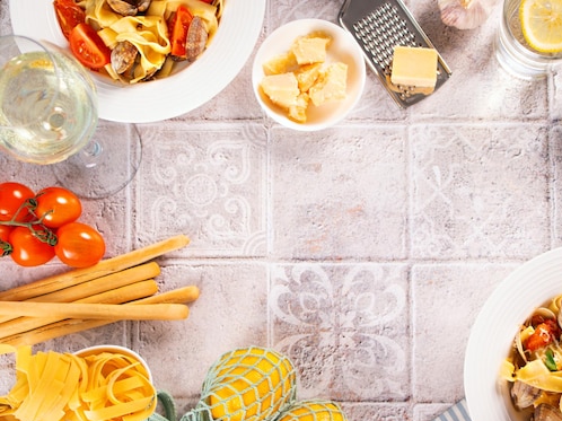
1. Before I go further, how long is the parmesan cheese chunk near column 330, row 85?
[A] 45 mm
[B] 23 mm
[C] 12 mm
[A]
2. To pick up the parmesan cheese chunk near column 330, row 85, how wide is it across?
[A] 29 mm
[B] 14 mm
[A]
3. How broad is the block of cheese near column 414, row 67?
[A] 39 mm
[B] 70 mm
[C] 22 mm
[A]
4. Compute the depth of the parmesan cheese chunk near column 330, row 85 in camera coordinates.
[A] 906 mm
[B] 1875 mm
[A]
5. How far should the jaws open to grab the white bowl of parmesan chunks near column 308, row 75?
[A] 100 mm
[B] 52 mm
[A]
